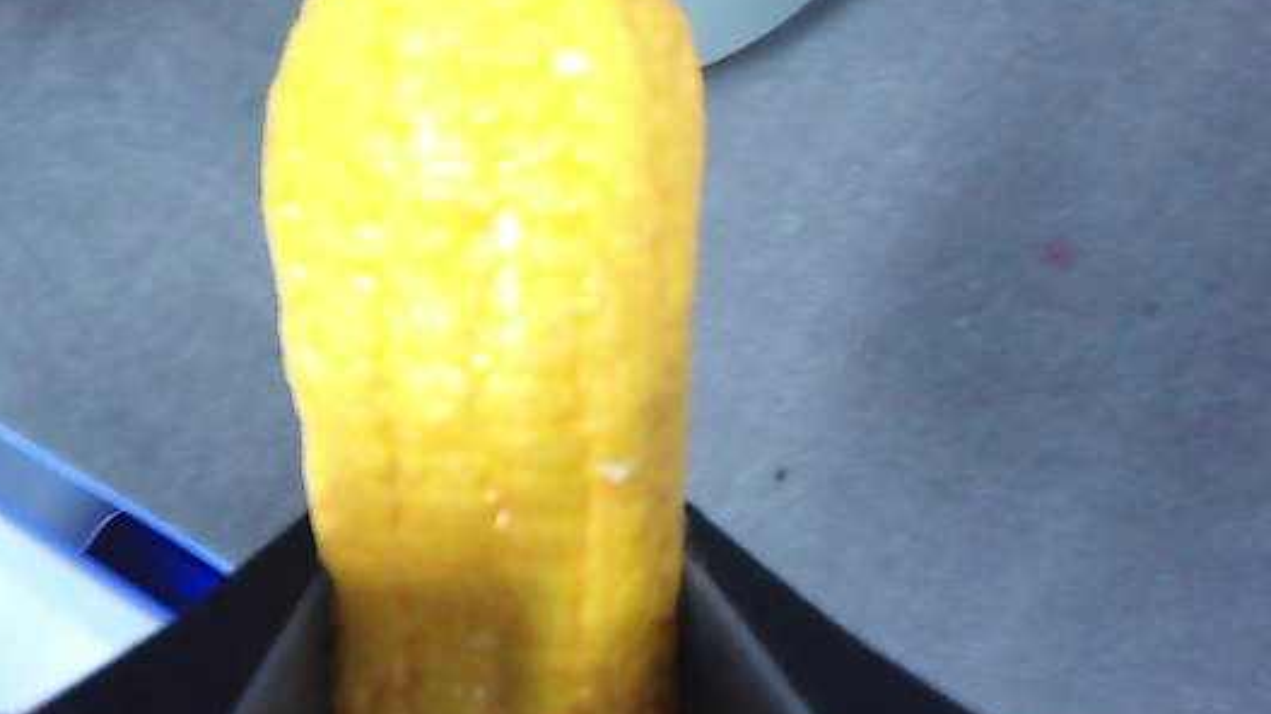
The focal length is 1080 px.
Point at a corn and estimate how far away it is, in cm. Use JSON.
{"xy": [488, 391], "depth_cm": 9.3}
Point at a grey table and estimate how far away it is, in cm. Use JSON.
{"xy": [982, 365], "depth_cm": 40.2}
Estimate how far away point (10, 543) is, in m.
0.415
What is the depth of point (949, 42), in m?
0.428
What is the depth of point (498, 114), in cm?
9.0
